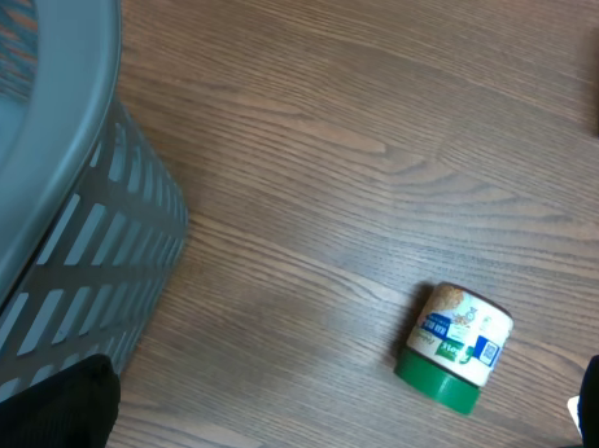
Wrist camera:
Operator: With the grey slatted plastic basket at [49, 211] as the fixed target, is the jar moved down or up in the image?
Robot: Up.
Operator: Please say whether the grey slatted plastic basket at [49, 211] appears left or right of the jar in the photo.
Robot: Left.
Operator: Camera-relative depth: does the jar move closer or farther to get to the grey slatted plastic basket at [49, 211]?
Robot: Closer.
